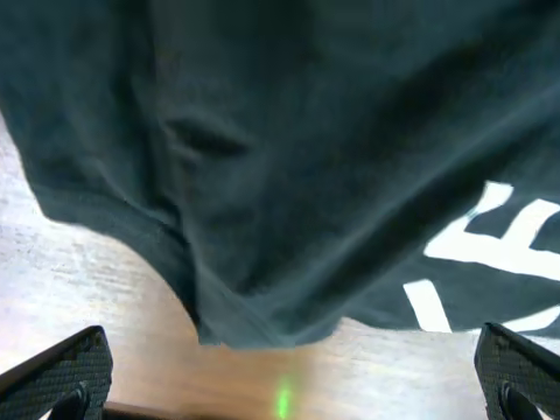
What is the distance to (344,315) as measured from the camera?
0.207m

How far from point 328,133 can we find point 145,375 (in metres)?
0.232

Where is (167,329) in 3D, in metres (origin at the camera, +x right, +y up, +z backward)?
(-0.070, -0.074, -0.238)

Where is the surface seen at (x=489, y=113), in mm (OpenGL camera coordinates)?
(73, 34, -128)

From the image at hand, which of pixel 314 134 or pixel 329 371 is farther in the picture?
pixel 329 371

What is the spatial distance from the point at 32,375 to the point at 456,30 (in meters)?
0.144

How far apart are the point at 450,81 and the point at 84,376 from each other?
138 mm

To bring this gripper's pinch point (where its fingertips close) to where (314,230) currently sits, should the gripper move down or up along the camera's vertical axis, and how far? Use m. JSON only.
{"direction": "up", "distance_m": 0.025}

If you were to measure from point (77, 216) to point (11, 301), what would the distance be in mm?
100

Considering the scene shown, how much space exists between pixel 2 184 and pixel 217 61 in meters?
0.122

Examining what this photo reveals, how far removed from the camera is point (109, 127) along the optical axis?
148 mm

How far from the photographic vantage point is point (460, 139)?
134mm

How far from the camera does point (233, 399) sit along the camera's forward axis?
0.288 metres

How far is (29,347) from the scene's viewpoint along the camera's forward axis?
0.267 m

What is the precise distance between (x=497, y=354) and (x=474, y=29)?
0.099 meters

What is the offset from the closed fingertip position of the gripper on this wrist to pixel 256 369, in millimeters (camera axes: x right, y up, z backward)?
(-19, -74, -162)

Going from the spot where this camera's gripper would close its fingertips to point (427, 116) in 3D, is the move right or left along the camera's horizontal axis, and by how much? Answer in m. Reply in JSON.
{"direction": "right", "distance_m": 0.050}

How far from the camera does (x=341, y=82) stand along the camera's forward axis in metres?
0.133

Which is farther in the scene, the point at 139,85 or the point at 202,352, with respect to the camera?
the point at 202,352

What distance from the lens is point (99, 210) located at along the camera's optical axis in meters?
0.177

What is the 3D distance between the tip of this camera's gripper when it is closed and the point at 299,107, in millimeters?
84

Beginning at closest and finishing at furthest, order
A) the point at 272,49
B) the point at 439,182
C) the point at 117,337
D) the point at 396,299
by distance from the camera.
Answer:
the point at 272,49 → the point at 439,182 → the point at 396,299 → the point at 117,337

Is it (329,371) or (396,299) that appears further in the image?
(329,371)

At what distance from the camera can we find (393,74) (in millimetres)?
131

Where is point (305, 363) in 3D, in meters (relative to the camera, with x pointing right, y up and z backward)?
(0.017, -0.100, -0.246)

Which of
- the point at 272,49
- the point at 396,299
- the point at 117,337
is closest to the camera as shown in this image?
the point at 272,49

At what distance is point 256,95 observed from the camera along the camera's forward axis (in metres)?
0.136
